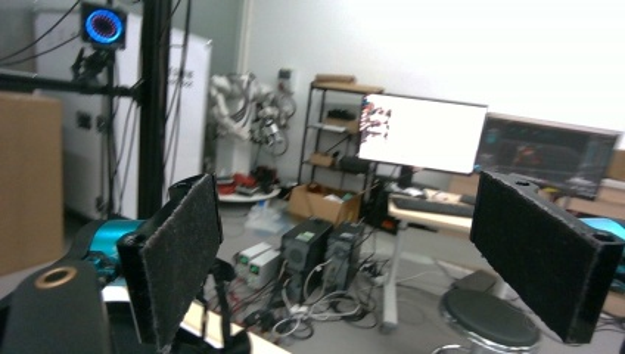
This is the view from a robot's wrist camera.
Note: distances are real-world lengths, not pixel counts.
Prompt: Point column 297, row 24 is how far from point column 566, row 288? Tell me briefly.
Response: Estimated: 3.87 m.

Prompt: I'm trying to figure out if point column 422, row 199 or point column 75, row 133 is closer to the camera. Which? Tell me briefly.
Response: That would be point column 422, row 199.

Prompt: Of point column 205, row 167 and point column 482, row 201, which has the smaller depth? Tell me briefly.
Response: Closer: point column 482, row 201

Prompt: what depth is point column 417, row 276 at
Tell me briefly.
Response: Its depth is about 2.26 m.

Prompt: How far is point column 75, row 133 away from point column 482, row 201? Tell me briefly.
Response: I'd say 2.53 m.

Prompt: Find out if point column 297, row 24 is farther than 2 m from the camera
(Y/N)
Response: Y

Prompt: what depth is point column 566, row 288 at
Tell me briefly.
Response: Looks like 0.07 m.

